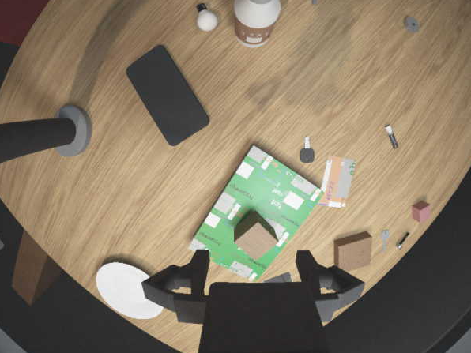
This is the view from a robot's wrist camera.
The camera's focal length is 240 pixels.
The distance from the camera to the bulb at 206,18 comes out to 0.284 m.
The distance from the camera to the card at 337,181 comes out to 0.371 m.
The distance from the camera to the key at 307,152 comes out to 0.357 m.
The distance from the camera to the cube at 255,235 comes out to 0.317 m.
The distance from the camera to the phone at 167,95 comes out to 0.332 m.
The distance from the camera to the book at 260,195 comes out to 0.351 m.
